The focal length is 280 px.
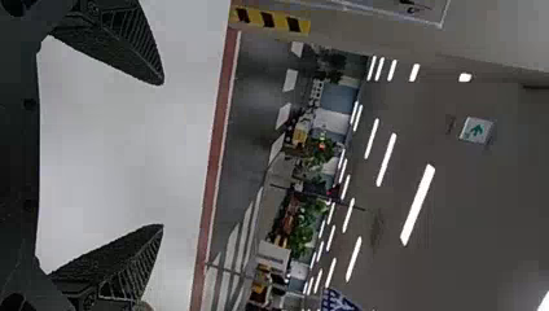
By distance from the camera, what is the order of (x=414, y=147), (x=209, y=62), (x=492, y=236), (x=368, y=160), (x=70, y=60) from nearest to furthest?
(x=70, y=60), (x=209, y=62), (x=492, y=236), (x=414, y=147), (x=368, y=160)

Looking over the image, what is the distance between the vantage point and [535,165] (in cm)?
215.1

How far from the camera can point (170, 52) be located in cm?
42.2

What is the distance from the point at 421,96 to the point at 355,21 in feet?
12.88

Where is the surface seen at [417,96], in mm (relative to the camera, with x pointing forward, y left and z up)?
(5356, -2743, 1109)

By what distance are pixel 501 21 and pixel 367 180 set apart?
6515mm

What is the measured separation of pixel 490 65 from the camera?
1.87 meters

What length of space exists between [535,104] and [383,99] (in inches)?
249.82

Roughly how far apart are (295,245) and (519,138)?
28.164 feet

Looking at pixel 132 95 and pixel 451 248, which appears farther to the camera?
pixel 451 248

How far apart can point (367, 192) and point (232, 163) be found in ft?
16.03

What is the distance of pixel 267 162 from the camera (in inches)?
270.06

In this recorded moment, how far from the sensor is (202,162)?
2.067 ft

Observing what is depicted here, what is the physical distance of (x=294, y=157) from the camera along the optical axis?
30.342 ft

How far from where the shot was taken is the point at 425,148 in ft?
14.38

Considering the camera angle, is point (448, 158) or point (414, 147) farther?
point (414, 147)

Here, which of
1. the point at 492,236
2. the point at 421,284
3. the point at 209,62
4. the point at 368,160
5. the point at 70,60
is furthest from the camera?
the point at 368,160

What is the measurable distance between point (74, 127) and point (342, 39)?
2.03m

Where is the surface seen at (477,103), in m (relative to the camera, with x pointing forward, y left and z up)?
(3.170, -2.311, 0.585)

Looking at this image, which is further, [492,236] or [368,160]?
[368,160]

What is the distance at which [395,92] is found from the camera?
282.22 inches

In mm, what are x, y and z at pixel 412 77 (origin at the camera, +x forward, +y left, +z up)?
(5959, -2943, 1649)

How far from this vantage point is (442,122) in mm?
4003
